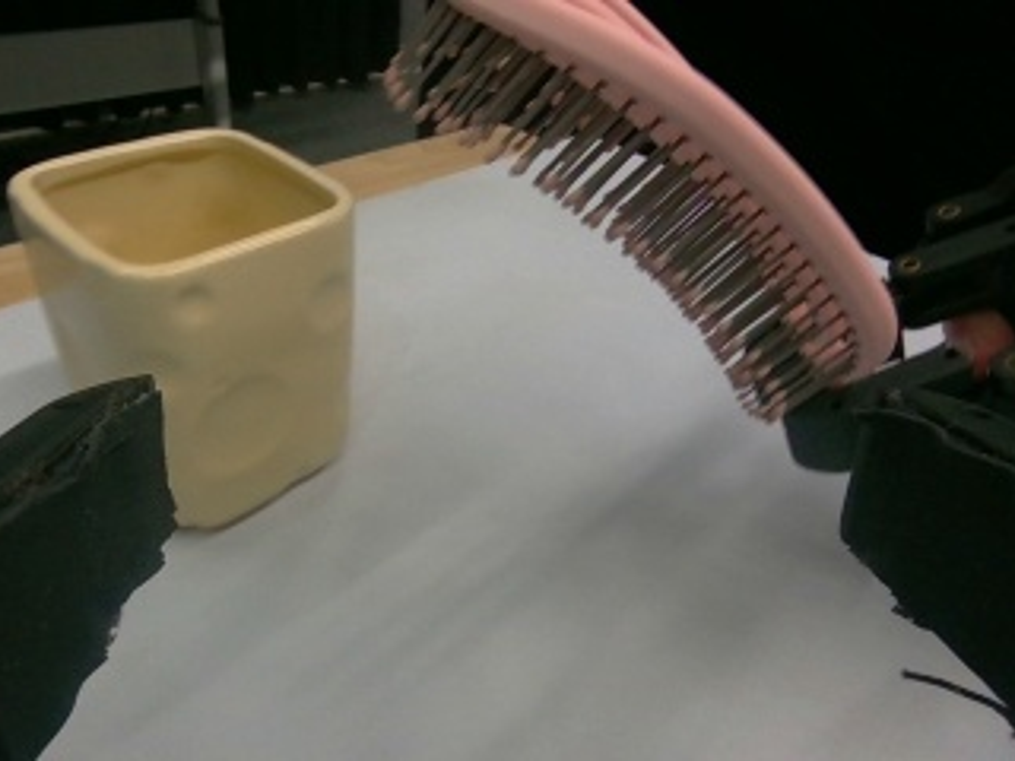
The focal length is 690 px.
Suppose a pointer is wrongly resting on the pink hairbrush instead of the cup. To fix it, should it slide left or right in the picture?

left

Measured horizontally, which is nearer the left border of the photo: the pink hairbrush or the cup?

the cup

